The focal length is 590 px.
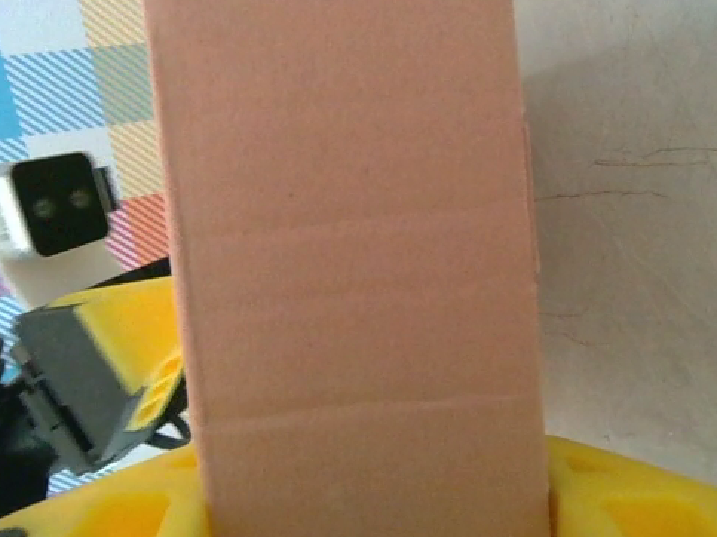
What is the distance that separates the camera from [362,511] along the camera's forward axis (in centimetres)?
6.9

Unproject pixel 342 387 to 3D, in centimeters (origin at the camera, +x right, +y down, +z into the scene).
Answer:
(-0.2, 1.4, 6.7)

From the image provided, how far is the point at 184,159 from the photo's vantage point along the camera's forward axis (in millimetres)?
65

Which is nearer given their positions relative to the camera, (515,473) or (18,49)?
(515,473)

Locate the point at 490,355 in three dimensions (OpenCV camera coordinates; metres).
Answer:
(0.015, 0.010, 0.066)

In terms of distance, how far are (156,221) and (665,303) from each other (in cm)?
68.3

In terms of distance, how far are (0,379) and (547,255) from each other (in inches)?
10.34

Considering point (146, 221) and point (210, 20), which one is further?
point (146, 221)

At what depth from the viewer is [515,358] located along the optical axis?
0.066 m

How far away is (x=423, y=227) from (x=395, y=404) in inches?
0.80

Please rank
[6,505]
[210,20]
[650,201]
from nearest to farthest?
[210,20] < [650,201] < [6,505]

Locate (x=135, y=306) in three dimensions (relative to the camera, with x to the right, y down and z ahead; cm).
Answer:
(-7.3, 1.2, 19.6)

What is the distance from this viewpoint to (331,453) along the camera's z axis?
0.068 metres

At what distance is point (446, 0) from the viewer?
0.206 feet

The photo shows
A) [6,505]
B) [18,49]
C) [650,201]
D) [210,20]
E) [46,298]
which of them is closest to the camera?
[210,20]

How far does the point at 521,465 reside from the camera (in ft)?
0.222

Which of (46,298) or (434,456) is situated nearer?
(434,456)

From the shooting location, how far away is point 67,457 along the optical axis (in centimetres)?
23.5

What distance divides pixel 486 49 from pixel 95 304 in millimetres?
169

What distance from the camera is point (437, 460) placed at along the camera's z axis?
0.222 feet

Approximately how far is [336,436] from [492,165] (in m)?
0.036

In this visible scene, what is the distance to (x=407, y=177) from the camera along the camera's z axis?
0.212 feet

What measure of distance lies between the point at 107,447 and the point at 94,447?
1.7cm
